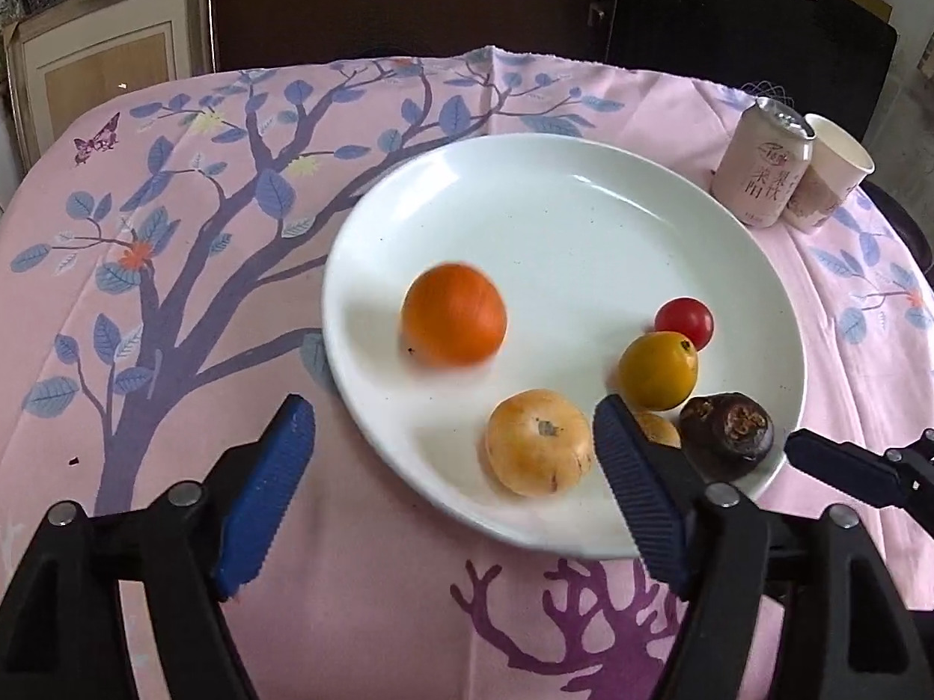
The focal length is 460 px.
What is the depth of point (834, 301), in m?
0.258
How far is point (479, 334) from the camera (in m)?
0.186
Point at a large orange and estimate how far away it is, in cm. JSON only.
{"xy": [453, 314], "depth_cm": 18.3}
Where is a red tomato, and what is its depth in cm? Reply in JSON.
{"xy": [690, 317], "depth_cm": 20.5}
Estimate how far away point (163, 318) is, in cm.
22.3
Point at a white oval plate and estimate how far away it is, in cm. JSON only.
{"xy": [586, 236], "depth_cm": 27.6}
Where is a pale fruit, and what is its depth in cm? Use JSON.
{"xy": [536, 439], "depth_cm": 15.9}
